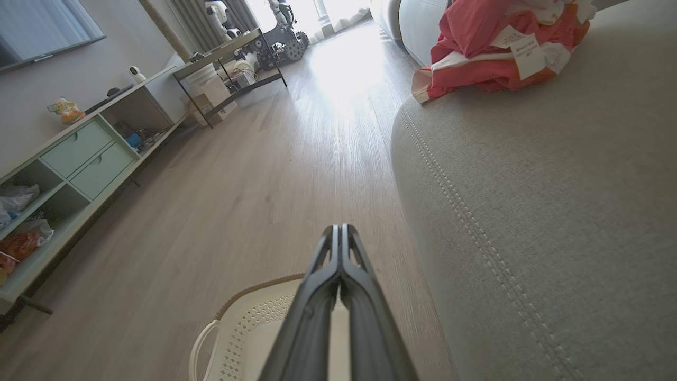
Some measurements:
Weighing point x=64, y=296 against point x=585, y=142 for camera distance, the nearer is point x=585, y=142.
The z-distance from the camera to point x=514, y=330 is 6.7 inches.
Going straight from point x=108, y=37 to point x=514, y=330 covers 128.0 inches.
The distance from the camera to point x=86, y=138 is 55.9 inches.
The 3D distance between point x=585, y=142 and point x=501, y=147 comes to 2.3 inches.
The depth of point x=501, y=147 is 9.3 inches.
